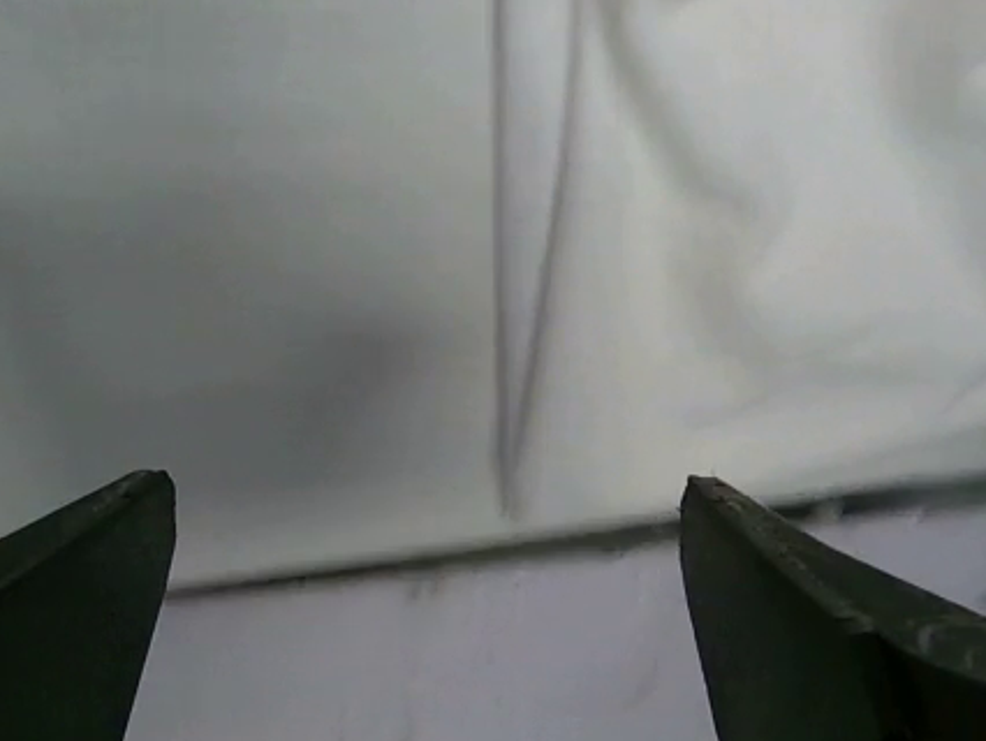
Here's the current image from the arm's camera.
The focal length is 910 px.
Estimate depth: the white cloth at (855, 151). In millimeters, please. Return JSON.
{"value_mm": 240}
how much do we shift the wrist sideways to center the fingers on the white cloth at (855, 151)
In millimeters, please. Return JSON. Positive means right.
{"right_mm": 111}
